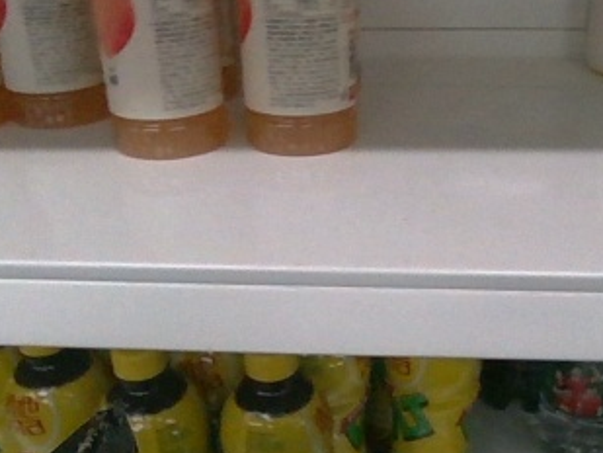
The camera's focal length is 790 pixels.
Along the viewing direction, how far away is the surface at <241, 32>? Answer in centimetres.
That's 41.9 cm.
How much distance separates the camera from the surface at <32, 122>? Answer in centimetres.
Around 48.8 cm.
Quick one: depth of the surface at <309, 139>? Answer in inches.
Maybe 16.8 in.
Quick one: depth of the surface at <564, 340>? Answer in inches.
That's 12.0 in.
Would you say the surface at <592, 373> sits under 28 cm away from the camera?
Nope.
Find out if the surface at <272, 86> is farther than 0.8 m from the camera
Nope.
